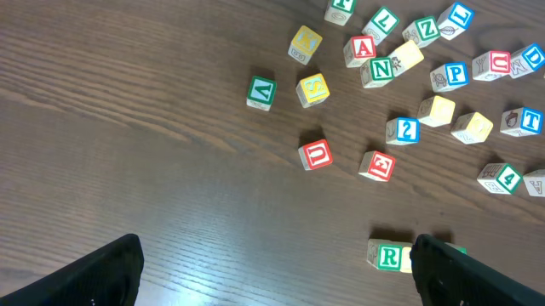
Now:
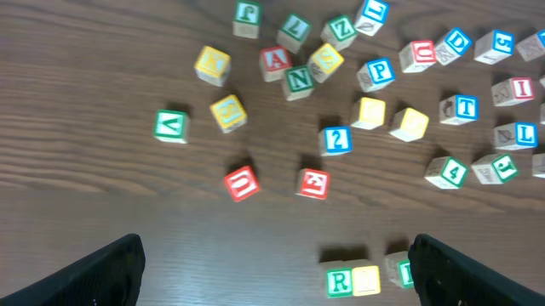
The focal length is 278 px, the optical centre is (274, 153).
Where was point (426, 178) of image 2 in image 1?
[478, 180]
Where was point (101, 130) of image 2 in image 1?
[196, 87]
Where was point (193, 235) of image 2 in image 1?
[263, 193]
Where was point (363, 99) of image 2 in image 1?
[435, 97]
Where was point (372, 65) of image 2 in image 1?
[449, 67]
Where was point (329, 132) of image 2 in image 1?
[400, 121]
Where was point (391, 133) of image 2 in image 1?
[452, 134]
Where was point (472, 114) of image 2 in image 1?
[535, 128]
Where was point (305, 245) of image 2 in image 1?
[359, 220]
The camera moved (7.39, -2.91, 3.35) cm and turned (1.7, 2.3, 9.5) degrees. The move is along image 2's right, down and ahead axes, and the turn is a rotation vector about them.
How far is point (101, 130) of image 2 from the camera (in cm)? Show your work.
In image 1: (196, 87)
Lens distortion: small
Without the rotation = (196, 87) rotated by (-1.7, -2.3, -9.5) degrees = (175, 110)
Shift in x = 175 − 101 = 74 px
Pixels from centre = 175 − 274 = -99 px
Depth = (focal length × move right − pixels from centre × move ahead) / shift = (278 × 7.39 − (-99) × 3.35) / 74 = (2054.42 − (-331.65)) / 74 = 2386.07 / 74 = 32.2 cm
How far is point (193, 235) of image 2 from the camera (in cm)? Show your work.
In image 1: (263, 193)
Lens distortion: small
Without the rotation = (263, 193) rotated by (-1.7, -2.3, -9.5) degrees = (259, 204)
Shift in x = 259 − 193 = 66 px
Pixels from centre = 259 − 274 = -15 px
Depth = (focal length × move right − pixels from centre × move ahead) / shift = (278 × 7.39 − (-15) × 3.35) / 66 = (2054.42 − (-50.25)) / 66 = 2104.67 / 66 = 31.9 cm
